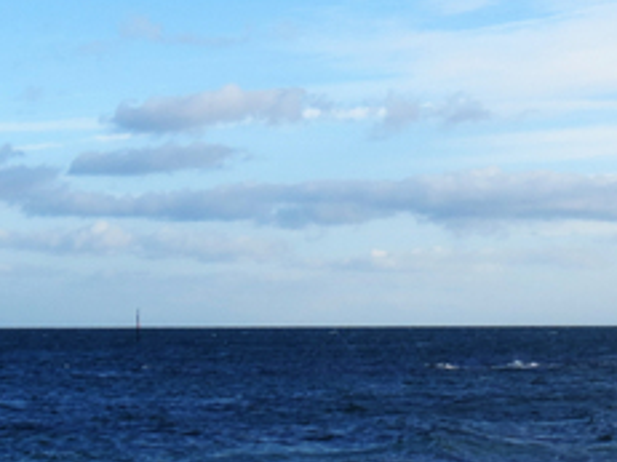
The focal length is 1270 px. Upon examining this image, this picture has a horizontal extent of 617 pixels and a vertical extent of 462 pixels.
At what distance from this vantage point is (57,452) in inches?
1360

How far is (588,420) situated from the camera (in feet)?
139

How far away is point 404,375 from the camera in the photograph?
260ft

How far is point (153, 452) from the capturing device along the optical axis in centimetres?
3456

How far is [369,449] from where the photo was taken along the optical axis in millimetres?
33709

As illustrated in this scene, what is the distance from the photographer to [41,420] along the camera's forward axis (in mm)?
46020

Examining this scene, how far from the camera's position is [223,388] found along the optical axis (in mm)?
67221

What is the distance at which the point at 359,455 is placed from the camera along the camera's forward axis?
32582 millimetres

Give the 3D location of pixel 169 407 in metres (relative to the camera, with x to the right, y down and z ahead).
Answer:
(-5.68, 7.35, 53.06)

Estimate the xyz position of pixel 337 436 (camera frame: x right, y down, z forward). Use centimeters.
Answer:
(90, 622, 3808)

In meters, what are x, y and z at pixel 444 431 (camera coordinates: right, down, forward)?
(4.08, 6.00, 37.51)

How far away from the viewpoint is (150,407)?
52.9 meters
